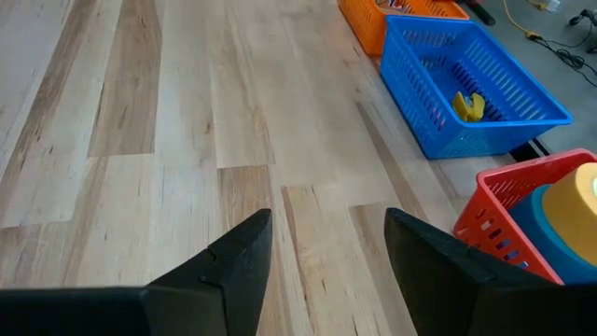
Which way should the end effector shift to line up with the orange basket at <366, 17>, left or right?
right
how much to move the arm left or right and up or down so it lines up with the red basket at <486, 228>
Answer in cm. Roughly is fine.
10 centimetres right, 5 centimetres down
How far ahead of the fingertips is the red basket at <486, 228>, measured along the gripper's pointing direction, in cm? Roughly is fine.
7 centimetres
